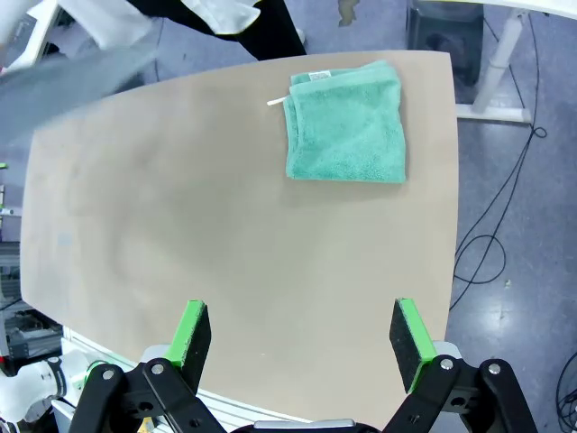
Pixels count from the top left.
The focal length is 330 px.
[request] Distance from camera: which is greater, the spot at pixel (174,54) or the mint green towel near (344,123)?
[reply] the spot at pixel (174,54)
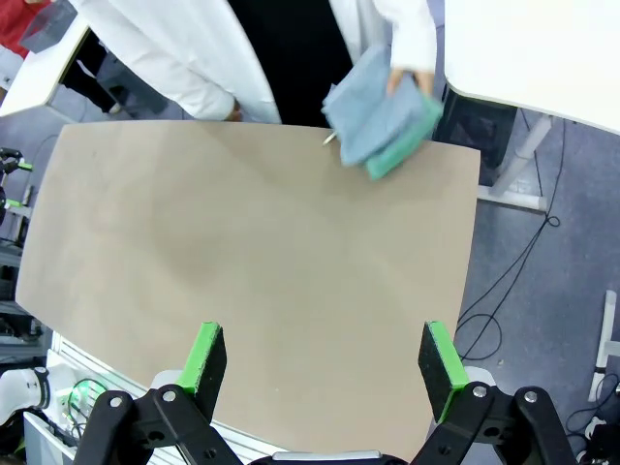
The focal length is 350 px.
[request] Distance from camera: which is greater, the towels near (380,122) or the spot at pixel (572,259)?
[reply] the spot at pixel (572,259)
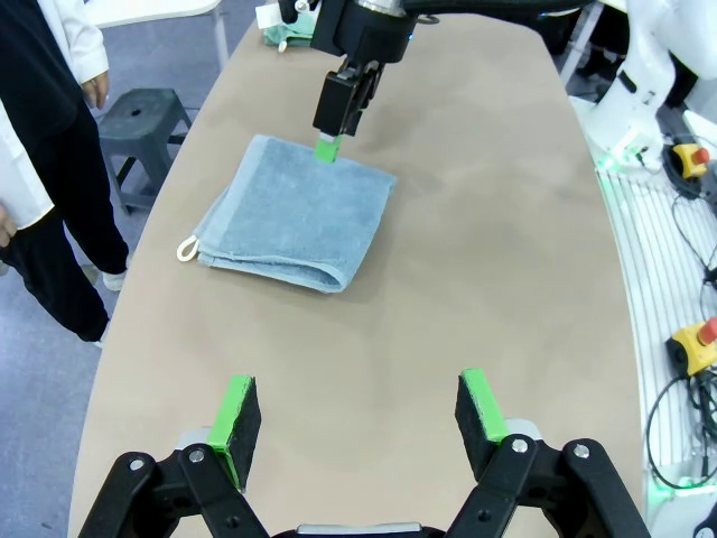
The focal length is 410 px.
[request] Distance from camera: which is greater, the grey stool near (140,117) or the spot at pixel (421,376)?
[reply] the grey stool near (140,117)
